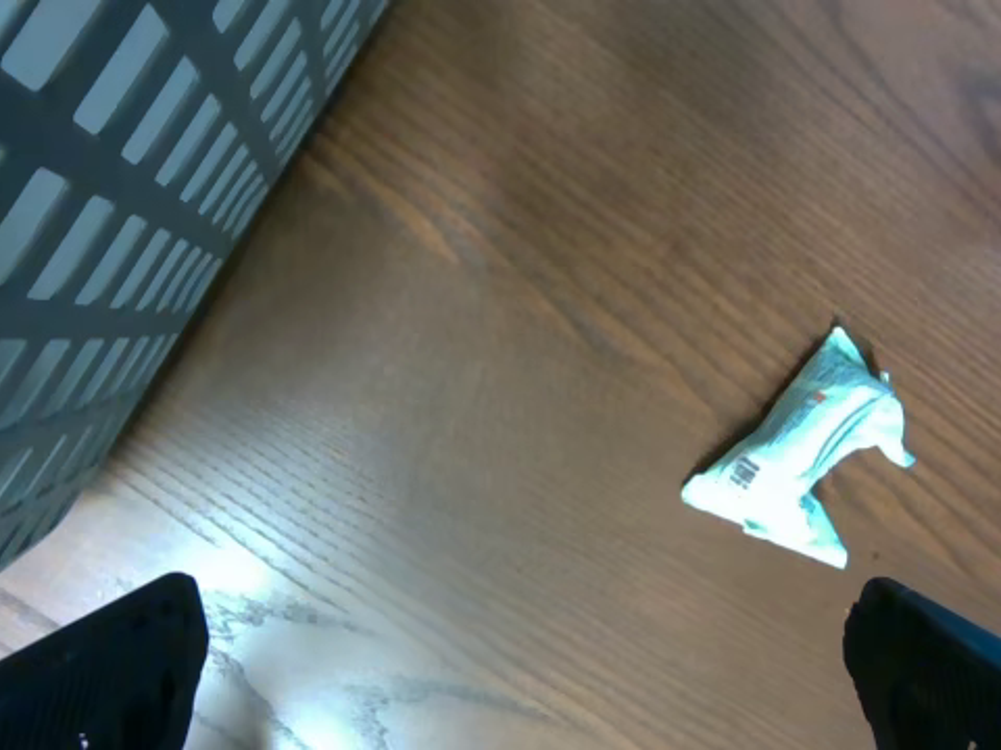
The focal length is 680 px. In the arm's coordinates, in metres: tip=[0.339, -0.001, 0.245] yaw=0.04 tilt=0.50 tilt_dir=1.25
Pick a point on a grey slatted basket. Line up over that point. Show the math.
Grey slatted basket: at (42, 248)
Going straight down, the gripper lands at: (425, 445)
Gap right in the picture ≈ -0.091 m
Gap up in the picture ≈ 0.060 m
Picture right, in the arm's axes = (cos(yaw), sin(yaw)) = (cos(0.04), sin(0.04)) = (0.999, 0.040)
Picture up, in the arm's axes = (-sin(yaw), cos(yaw)) = (-0.040, 0.999)
Move = gap right × picture right + gap up × picture up = -0.091 × (0.999, 0.040) + 0.060 × (-0.040, 0.999) = (-0.093, 0.056) m
Goal = tip + move = (0.339, -0.001) + (-0.093, 0.056) = (0.246, 0.055) m
Length of the move = √((-0.093)² + 0.056²) = 0.109 m
Lined up before the move (within 0.02 m)? 0.109 ≥ 0.02, so no
